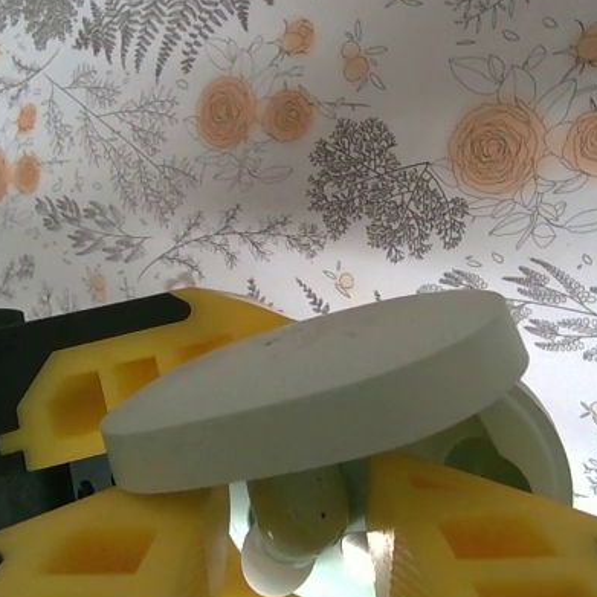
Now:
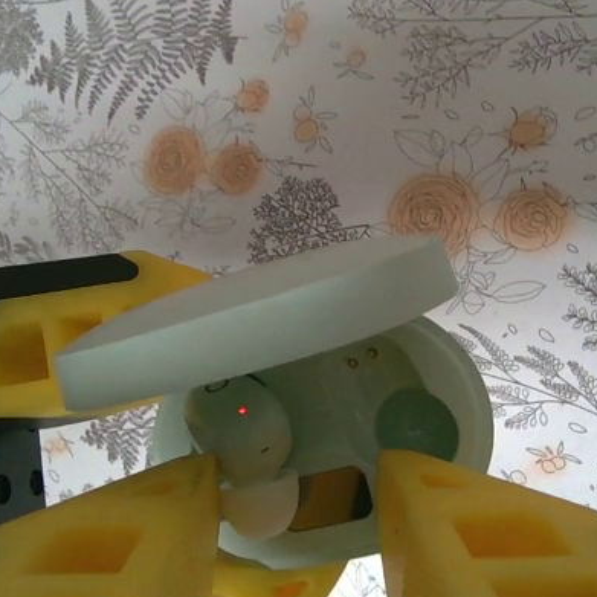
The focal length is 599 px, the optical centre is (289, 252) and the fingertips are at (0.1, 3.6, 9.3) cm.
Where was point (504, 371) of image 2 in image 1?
[580, 303]
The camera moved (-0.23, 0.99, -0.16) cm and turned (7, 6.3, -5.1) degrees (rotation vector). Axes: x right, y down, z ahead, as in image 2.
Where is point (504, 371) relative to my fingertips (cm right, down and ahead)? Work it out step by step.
In image 1: (580, 303)
Lens distortion: small
Without the rotation = (580, 303) rotated by (-7, -6.3, 5.1) degrees = (499, 396)
Shift in y = 396 - 371 = 25 px
Pixels from centre = 396 - 252 = 144 px
Depth = (focal length · move down - pixels from centre · move ahead) / shift = (599 · 0.99 - 144 · (-0.16)) / 25 = (593.01 - (-23.04)) / 25 = 616.05 / 25 = 24.6 cm
Right of the camera = (x - centre x) · depth / focal length = (504 - 289) · 24.6 / 599 = 8.8 cm
Down from the camera = (y - centre y) · depth / focal length = (371 - 252) · 24.6 / 599 = 4.9 cm
Offset = (right, down, depth) - fingertips = (8.8, 4.9, 24.6) - (0.1, 3.6, 9.3) = (8.7, 1.3, 15.3) cm
Between the fingers? no
